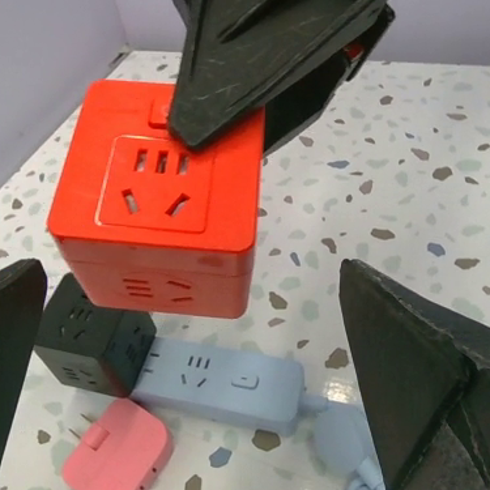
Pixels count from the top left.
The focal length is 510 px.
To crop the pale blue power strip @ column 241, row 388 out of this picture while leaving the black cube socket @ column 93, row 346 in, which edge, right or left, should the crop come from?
right
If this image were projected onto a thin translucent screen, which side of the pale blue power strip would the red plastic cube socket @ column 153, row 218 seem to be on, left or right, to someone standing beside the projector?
left
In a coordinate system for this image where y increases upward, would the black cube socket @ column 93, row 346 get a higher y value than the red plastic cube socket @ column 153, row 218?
no
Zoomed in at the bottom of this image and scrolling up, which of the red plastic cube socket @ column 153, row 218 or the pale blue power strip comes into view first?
the pale blue power strip
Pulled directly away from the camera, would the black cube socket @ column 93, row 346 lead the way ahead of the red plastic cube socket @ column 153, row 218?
yes
